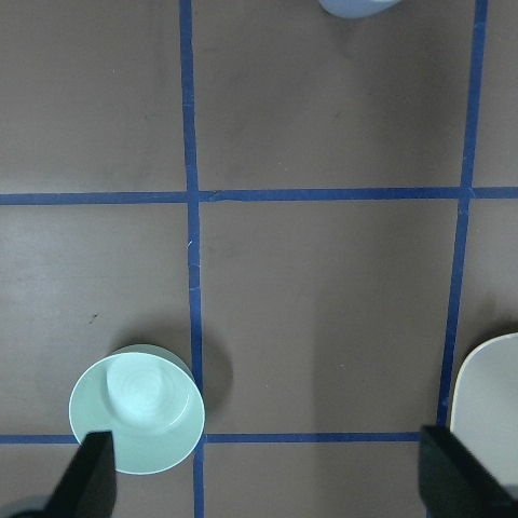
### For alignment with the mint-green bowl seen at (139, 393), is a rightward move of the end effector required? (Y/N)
N

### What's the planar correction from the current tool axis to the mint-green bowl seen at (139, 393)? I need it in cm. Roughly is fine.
Left by 10 centimetres / down by 11 centimetres

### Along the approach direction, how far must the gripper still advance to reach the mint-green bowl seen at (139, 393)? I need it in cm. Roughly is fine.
Around 32 centimetres

